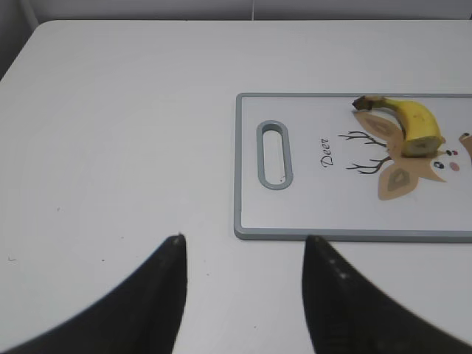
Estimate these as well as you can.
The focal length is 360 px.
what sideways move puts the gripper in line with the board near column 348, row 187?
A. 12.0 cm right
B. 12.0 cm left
A
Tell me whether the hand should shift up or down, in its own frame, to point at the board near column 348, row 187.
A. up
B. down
B
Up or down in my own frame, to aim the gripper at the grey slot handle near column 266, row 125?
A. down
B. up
A
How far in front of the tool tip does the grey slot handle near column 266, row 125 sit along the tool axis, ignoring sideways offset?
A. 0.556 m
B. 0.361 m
B
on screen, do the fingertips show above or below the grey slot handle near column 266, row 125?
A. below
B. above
A
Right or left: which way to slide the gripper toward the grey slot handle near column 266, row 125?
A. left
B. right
B
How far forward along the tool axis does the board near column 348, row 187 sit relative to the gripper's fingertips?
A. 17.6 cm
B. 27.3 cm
B
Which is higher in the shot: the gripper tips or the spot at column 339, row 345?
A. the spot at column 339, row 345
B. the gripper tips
B
